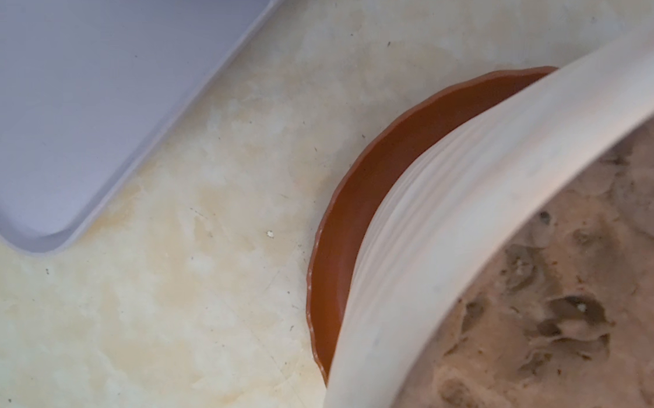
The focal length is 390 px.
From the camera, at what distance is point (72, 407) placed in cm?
24.0

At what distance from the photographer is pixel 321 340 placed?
8.37 inches

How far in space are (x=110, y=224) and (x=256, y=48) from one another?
126mm

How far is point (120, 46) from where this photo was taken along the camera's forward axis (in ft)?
0.696

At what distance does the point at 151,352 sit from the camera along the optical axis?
0.232m

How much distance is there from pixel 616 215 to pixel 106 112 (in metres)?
0.231

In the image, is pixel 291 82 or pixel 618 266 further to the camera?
pixel 291 82

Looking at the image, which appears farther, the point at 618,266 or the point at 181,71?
the point at 181,71

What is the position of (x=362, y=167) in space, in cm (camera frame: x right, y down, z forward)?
(1.8, -1.6, 20.0)

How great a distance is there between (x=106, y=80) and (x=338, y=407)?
0.215m

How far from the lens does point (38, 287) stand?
23.3cm

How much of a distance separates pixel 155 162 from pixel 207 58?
6.1 cm

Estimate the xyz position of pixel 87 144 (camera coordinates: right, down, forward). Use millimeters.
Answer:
(-135, -31, 219)

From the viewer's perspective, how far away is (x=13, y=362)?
0.239 meters

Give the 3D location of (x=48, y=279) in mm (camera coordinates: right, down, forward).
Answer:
(-171, 44, 232)

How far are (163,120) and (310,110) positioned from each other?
81mm

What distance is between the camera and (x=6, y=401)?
0.243m

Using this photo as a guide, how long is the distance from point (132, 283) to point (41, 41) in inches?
5.23

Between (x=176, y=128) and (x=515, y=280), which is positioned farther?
(x=176, y=128)

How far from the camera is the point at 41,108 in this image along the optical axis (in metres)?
0.218

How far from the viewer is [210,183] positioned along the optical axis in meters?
0.220
